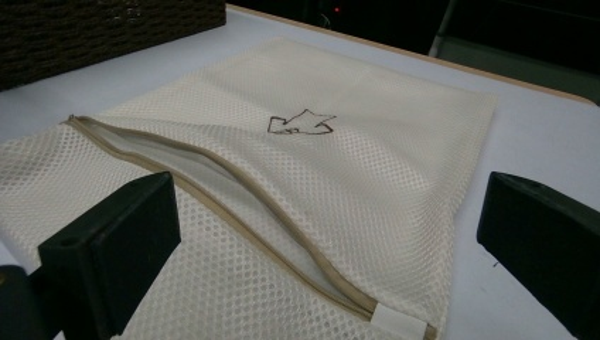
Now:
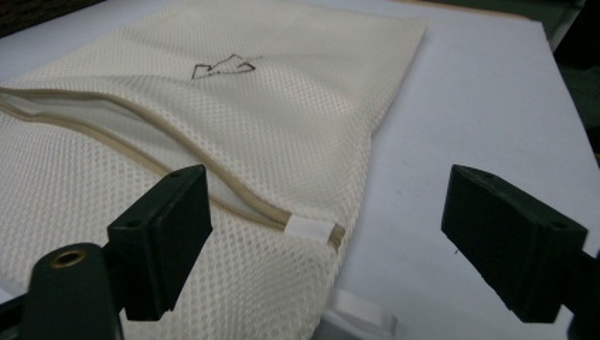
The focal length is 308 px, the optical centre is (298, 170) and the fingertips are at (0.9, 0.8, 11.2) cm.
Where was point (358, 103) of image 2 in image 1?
[436, 181]
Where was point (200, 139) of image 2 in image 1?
[290, 208]
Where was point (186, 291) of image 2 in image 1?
out of view
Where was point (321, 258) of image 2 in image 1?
out of view
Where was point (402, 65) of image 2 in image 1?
[476, 144]
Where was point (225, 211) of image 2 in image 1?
[310, 289]
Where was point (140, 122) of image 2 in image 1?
[232, 181]
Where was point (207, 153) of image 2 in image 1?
[296, 224]
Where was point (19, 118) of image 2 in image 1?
[109, 153]
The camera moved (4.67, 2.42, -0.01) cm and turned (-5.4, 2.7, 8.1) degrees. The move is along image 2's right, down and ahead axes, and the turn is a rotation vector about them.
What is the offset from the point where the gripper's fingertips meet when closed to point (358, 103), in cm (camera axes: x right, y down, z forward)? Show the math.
Match in image 1: (436, 181)
Lens distortion: small
With the camera's turn undone = (436, 181) rotated by (5.4, -2.7, -8.1) degrees = (418, 134)
Shift in x = 418 − 358 = 60 px
Pixels from centre = 418 − 298 = 120 px
Depth = (focal length × move right − pixels from centre × move ahead) ÷ shift = (308 × 4.67 − 120 × (-0.01)) ÷ 60 = (1438.36 − (-1.2)) ÷ 60 = 1439.56 ÷ 60 = 24.0 cm
Right of the camera = (x − centre x) × depth ÷ focal length = (358 − 298) × 24.0 ÷ 308 = 4.7 cm
Down from the camera = (y − centre y) × depth ÷ focal length = (103 − 170) × 24.0 ÷ 308 = -5.2 cm
From the fingertips = (right, down, depth) − fingertips = (4.7, -5.2, 24.0) − (0.9, 0.8, 11.2) = (3.8, -6.0, 12.8) cm
If I closed now, would that point be between the fingertips? no
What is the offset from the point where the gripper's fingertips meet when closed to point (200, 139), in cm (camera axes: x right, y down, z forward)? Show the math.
Match in image 1: (290, 208)
Lens distortion: small
With the camera's turn undone = (290, 208) rotated by (5.4, -2.7, -8.1) degrees = (279, 181)
Shift in x = 279 − 200 = 79 px
Pixels from centre = 279 − 298 = -19 px
Depth = (focal length × move right − pixels from centre × move ahead) ÷ shift = (308 × 4.67 − (-19) × (-0.01)) ÷ 79 = (1438.36 − 0.19) ÷ 79 = 1438.17 ÷ 79 = 18.2 cm
Right of the camera = (x − centre x) × depth ÷ focal length = (200 − 298) × 18.2 ÷ 308 = -5.8 cm
Down from the camera = (y − centre y) × depth ÷ focal length = (139 − 170) × 18.2 ÷ 308 = -1.8 cm
From the fingertips = (right, down, depth) − fingertips = (-5.8, -1.8, 18.2) − (0.9, 0.8, 11.2) = (-6.7, -2.6, 7.0) cm
If I closed now, would that point be between the fingertips? no
